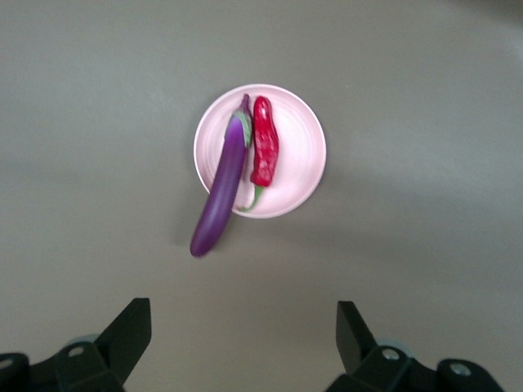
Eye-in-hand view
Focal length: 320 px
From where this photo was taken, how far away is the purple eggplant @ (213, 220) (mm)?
449 millimetres
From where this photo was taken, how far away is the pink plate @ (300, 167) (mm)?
501 millimetres
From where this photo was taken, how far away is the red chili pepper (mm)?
463 millimetres
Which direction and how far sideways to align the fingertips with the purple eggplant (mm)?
61 millimetres left
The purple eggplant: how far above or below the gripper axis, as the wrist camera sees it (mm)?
8 millimetres up
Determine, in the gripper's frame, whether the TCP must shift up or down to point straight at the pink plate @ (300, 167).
up
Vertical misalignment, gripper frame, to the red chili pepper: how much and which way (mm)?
130 millimetres up
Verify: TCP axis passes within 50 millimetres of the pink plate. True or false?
false
